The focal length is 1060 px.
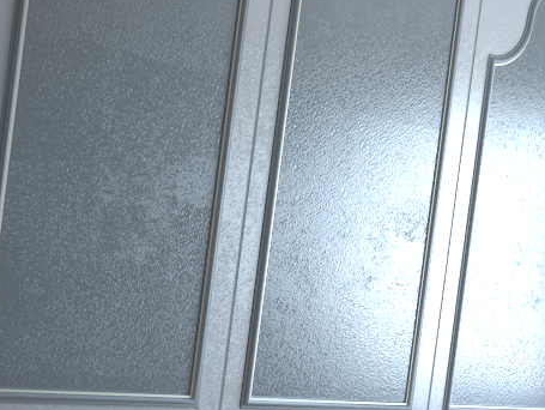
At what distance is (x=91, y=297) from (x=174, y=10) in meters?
0.94

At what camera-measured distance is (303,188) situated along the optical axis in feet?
12.3

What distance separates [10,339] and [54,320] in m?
0.15

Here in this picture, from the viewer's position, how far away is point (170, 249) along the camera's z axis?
134 inches

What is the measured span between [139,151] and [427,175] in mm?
1300

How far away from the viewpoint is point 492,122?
437 centimetres

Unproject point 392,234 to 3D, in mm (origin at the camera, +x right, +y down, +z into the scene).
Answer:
(449, 113, 4040)

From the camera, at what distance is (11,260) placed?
120 inches

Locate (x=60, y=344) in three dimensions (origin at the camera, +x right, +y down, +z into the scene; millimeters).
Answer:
(-642, 422, 3166)

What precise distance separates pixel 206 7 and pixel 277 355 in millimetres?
1205

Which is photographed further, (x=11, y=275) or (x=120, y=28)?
(x=120, y=28)

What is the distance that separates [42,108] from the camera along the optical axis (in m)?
3.11

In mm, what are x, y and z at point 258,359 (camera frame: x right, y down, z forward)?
(-50, 532, 3650)

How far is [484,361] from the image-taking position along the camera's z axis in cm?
440

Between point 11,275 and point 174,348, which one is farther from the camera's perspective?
point 174,348

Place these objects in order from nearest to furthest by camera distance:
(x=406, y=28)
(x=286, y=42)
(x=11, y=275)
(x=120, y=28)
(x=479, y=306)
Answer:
(x=11, y=275) < (x=120, y=28) < (x=286, y=42) < (x=406, y=28) < (x=479, y=306)

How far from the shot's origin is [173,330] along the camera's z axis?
342cm

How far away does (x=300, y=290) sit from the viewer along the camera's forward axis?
376cm

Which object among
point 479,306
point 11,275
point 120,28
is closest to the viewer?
point 11,275

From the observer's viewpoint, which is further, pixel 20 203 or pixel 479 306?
pixel 479 306

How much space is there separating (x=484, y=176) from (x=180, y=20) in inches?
61.3

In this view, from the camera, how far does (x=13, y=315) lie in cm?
307

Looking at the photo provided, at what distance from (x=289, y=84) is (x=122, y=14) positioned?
677mm
